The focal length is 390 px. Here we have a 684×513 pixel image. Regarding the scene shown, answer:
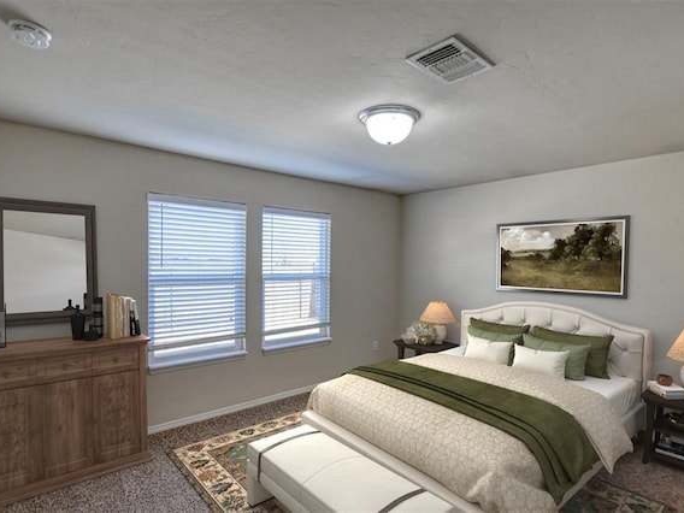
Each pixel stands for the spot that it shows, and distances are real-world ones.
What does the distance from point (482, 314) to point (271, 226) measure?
8.53 feet

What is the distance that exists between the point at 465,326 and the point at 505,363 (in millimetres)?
942

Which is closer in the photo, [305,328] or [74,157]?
[74,157]

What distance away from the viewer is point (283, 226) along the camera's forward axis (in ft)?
14.4

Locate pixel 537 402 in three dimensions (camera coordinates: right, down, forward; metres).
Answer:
(1.31, 0.98, 2.56)

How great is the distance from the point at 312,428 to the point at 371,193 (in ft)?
10.7

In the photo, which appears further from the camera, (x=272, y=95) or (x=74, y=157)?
(x=74, y=157)

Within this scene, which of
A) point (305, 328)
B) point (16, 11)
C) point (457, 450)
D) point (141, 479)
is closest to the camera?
point (16, 11)

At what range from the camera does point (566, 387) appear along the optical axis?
2876mm

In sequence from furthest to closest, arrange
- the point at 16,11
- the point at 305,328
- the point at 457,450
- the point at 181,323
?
the point at 305,328
the point at 181,323
the point at 457,450
the point at 16,11

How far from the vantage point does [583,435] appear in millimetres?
2417

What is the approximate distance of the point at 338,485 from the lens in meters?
2.01

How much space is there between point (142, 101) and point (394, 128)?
1.55 meters

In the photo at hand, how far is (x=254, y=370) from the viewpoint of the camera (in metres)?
4.15

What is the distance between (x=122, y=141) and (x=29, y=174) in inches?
26.9

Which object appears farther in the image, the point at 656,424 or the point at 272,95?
the point at 656,424

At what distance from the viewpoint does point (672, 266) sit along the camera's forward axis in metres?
3.27

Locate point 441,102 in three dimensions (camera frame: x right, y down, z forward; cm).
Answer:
(60, -92, 230)

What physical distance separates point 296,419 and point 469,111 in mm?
3132

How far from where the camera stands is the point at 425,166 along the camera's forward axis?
388 centimetres

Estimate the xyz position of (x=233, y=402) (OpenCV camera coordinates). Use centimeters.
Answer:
(-111, 150, 399)

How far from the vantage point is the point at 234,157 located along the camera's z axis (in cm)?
366

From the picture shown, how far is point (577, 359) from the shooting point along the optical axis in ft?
10.7
